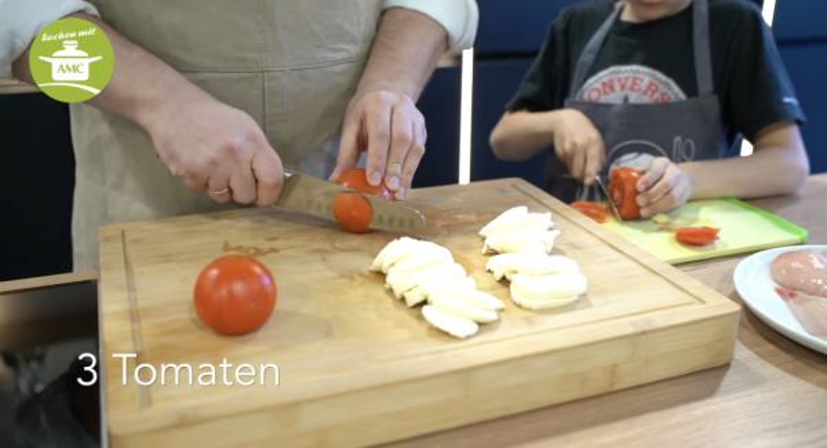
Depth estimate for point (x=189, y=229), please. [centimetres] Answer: 123.9 centimetres.
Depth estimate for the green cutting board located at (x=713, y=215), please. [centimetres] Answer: 140.5 centimetres.
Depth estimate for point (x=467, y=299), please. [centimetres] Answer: 103.4 centimetres.
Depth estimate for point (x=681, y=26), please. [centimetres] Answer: 172.1 centimetres.
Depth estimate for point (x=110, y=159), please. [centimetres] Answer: 128.6 centimetres.
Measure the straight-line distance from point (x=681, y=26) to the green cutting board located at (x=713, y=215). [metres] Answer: 0.422 metres.
